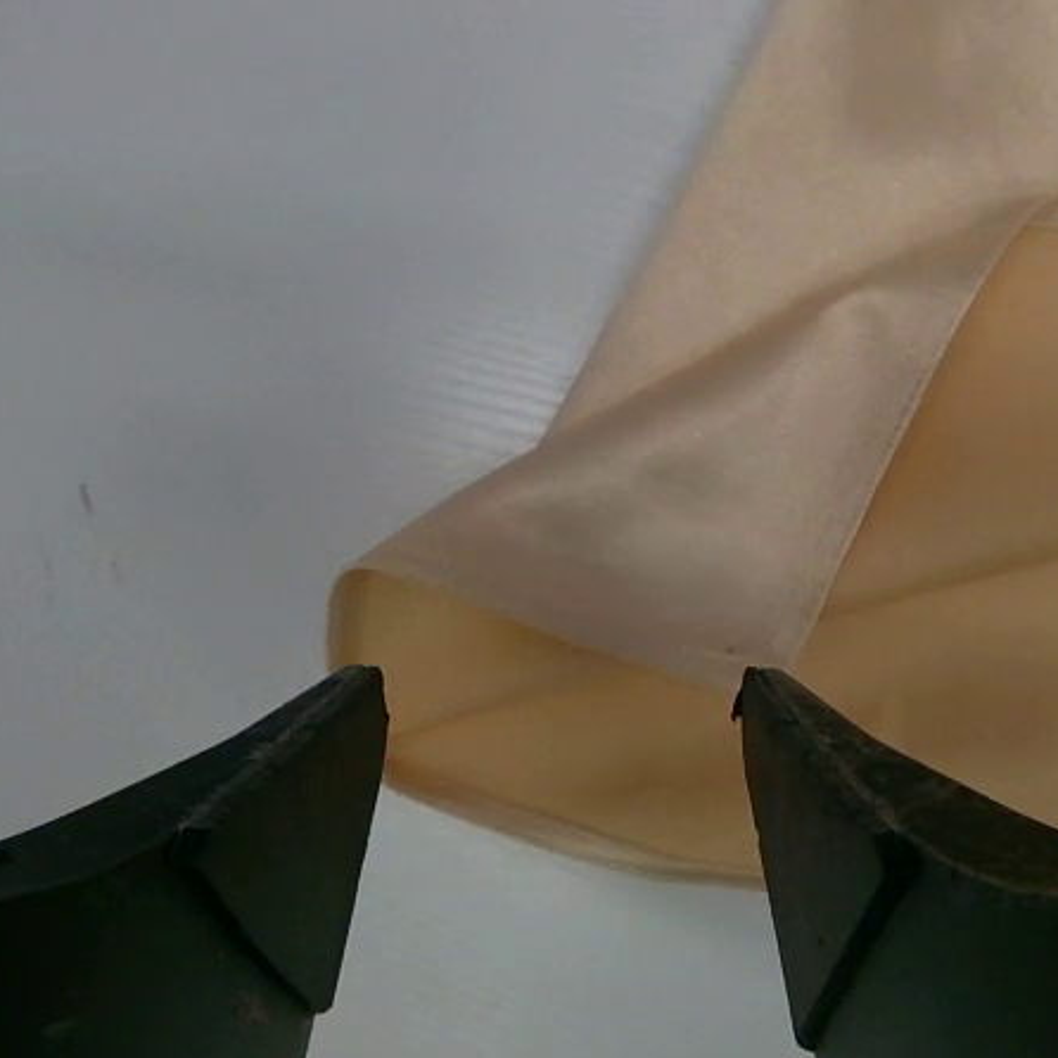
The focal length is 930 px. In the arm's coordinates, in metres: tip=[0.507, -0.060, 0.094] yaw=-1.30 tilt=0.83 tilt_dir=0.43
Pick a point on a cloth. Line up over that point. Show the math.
Cloth: at (952, 421)
Where the gripper would land: (621, 632)
Error right in the picture ≈ 0.072 m
Error up in the picture ≈ 0.046 m
Picture right, in the arm's axes = (cos(yaw), sin(yaw)) = (cos(-1.30), sin(-1.30)) = (0.267, -0.964)
Picture up, in the arm's axes = (-sin(yaw), cos(yaw)) = (0.964, 0.267)
Move = error right * picture right + error up * picture up = 0.072 * (0.267, -0.964) + 0.046 * (0.964, 0.267) = (0.064, -0.057) m
New position = tip + move = (0.507, -0.060) + (0.064, -0.057) = (0.571, -0.117) m
Distance to move = sqrt(0.064^2 + (-0.057)^2) = 0.086 m
Lined up before moving (within 0.02 m)? 0.086 >= 0.02, so no
